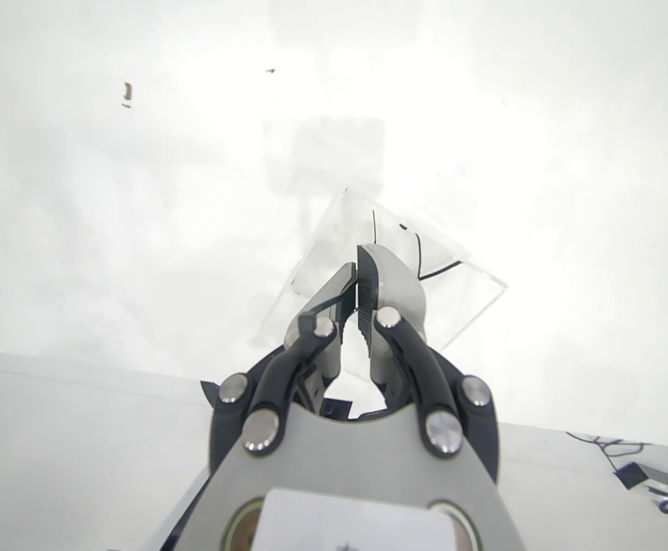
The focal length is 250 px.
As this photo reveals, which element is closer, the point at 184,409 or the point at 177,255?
the point at 177,255

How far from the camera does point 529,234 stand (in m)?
0.138

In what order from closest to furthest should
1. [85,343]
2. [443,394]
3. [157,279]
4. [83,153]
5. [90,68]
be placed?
[443,394] → [90,68] → [83,153] → [157,279] → [85,343]

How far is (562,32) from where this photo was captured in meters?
0.093

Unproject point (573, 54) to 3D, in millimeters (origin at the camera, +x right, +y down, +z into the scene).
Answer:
(113, -104, 95)

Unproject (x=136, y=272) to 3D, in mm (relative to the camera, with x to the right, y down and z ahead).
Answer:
(-139, -3, 188)

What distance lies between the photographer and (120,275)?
0.190 m

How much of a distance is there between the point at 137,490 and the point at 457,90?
2.659 m

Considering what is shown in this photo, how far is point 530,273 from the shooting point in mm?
151

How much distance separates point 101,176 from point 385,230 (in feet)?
0.572

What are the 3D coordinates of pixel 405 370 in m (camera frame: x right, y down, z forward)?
(0.023, 0.030, 0.076)

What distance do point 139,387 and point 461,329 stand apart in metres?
1.664

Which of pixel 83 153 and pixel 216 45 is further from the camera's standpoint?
pixel 83 153

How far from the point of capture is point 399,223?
147 mm

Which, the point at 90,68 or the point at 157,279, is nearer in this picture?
the point at 90,68

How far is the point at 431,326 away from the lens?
0.182 m

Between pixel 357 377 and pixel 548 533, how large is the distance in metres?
2.771

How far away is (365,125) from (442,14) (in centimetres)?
5.5

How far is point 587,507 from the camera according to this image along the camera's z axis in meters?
1.513

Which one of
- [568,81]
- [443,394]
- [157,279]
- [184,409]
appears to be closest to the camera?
[443,394]

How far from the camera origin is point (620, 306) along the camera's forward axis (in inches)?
6.04

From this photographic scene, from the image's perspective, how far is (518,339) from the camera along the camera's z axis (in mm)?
177

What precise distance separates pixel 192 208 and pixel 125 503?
274.3cm
